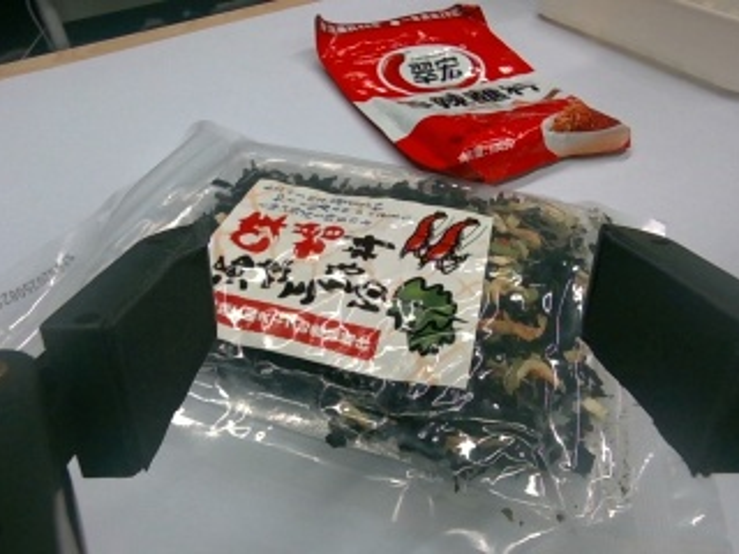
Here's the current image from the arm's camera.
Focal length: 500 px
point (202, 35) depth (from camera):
42.6 cm
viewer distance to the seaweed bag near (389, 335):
18.9 cm
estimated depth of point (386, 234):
22.8 cm
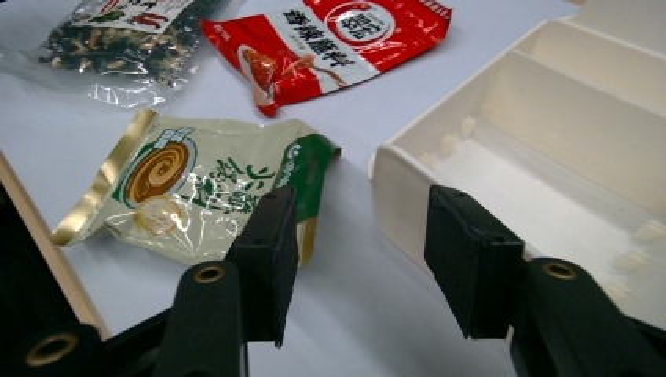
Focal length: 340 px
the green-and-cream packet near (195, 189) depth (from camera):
23.1 cm
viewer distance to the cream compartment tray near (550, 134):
23.3 cm
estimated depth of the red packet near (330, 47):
33.3 cm
